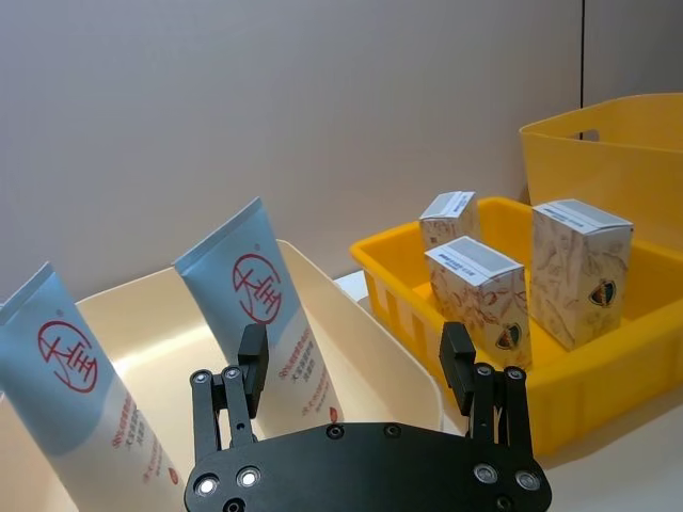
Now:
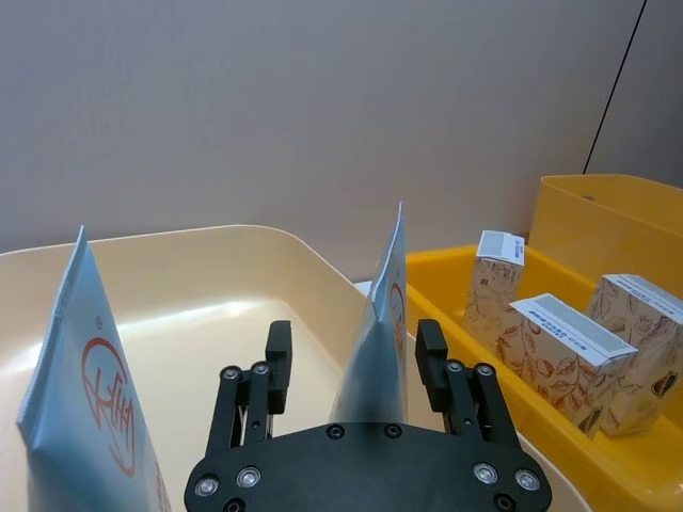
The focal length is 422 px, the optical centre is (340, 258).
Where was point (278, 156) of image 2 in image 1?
[256, 181]
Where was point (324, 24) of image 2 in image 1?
[258, 67]
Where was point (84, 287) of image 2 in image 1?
[45, 294]
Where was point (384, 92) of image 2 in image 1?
[330, 102]
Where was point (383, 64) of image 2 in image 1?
[321, 80]
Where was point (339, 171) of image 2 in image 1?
[314, 178]
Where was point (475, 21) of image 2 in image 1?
[395, 15]
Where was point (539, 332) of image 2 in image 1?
[444, 270]
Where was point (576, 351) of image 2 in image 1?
[465, 278]
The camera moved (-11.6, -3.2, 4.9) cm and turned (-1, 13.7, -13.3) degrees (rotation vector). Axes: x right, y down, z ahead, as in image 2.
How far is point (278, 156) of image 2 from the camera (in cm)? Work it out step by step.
Match in image 1: (256, 181)
Lens distortion: small
Corrected for the turn = (256, 181) rotated by (1, -13.7, 13.3) degrees = (167, 136)
Shift in x = 167 - 278 = -111 px
Pixels from centre = 167 - 340 = -173 px
Depth = (focal length × move right - pixels from centre × move ahead) / shift = (422 × (-11.6) - (-173) × 4.9) / (-111) = (-4895.2 - (-847.7)) / (-111) = -4047.5 / (-111) = 36.5 cm
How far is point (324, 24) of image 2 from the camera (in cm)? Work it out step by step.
Match in image 1: (258, 67)
Lens distortion: small
Corrected for the turn = (258, 67) rotated by (1, -13.7, 13.3) degrees = (198, 18)
Shift in x = 198 - 324 = -126 px
Pixels from centre = 198 - 340 = -142 px
Depth = (focal length × move right - pixels from centre × move ahead) / shift = (422 × (-11.6) - (-142) × 4.9) / (-126) = (-4895.2 - (-695.8)) / (-126) = -4199.4 / (-126) = 33.3 cm
